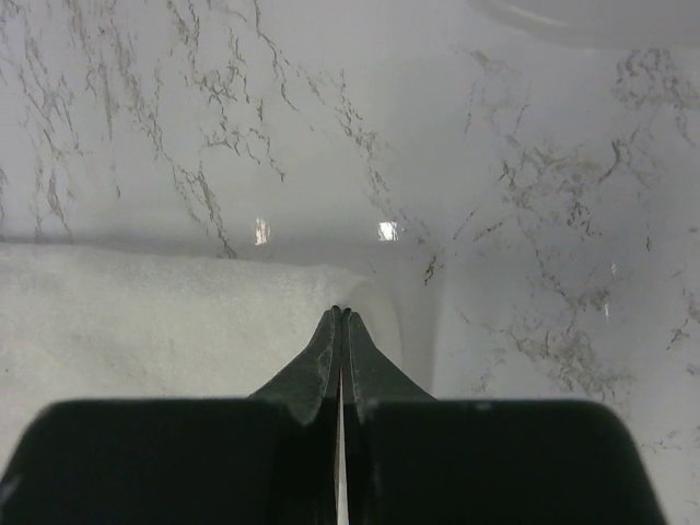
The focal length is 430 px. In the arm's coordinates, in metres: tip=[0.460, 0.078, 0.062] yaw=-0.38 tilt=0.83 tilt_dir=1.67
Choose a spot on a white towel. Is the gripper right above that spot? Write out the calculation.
White towel: pixel (101, 323)
Going straight down, the gripper lands at: (392, 295)
Offset right in the picture ≈ -0.186 m
Offset up in the picture ≈ -0.033 m
Picture right, in the arm's axes = (cos(yaw), sin(yaw)) = (cos(-0.38), sin(-0.38)) = (0.929, -0.371)
Picture up, in the arm's axes = (-sin(yaw), cos(yaw)) = (0.371, 0.929)
Move = offset right × picture right + offset up × picture up = -0.186 × (0.929, -0.371) + (-0.033) × (0.371, 0.929) = (-0.185, 0.038) m
Goal = tip + move = (0.460, 0.078) + (-0.185, 0.038) = (0.275, 0.116) m
Distance to move = √((-0.185)² + 0.038²) = 0.189 m
Lined up (within 0.02 m)? 0.189 ≥ 0.02, so no
